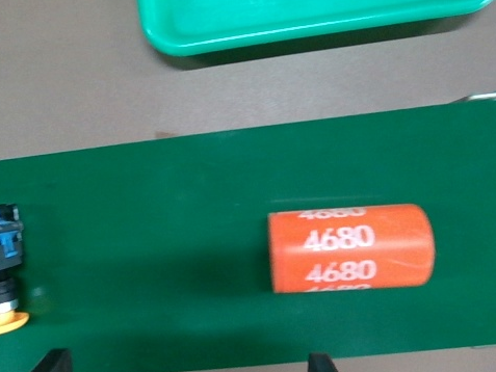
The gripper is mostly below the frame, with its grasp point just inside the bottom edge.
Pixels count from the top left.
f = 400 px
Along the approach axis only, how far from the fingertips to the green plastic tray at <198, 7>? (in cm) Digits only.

16.8

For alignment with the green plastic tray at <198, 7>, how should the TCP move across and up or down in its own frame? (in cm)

0.4 left / 20.1 up

